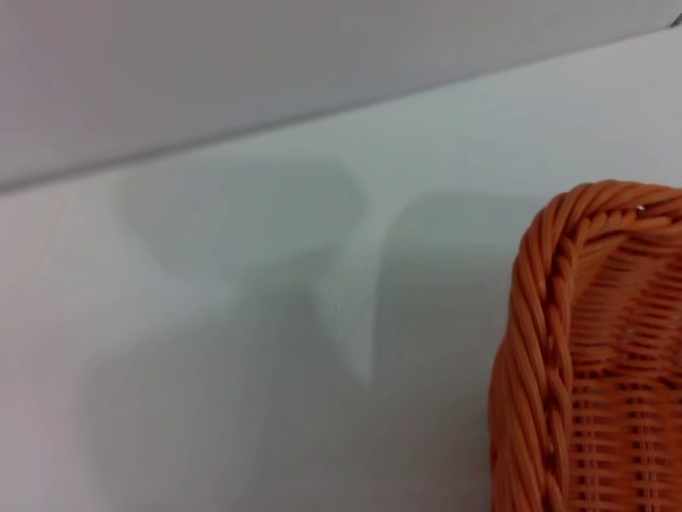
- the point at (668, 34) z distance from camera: 0.387 meters
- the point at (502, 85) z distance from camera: 0.365 meters
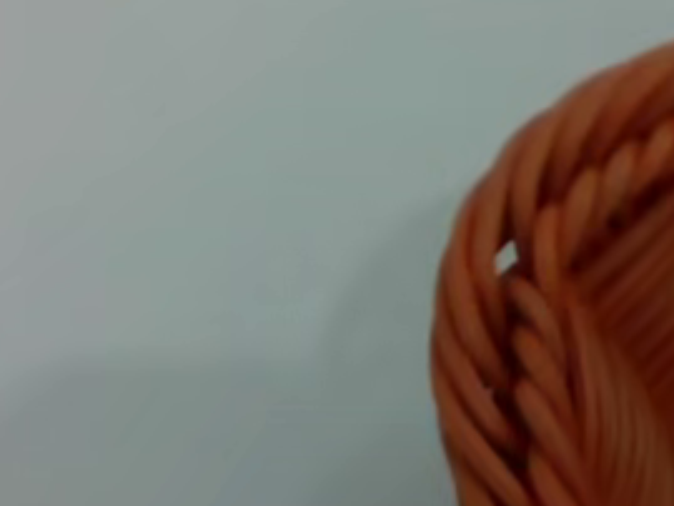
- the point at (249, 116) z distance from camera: 0.277 meters
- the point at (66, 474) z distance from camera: 0.264 meters
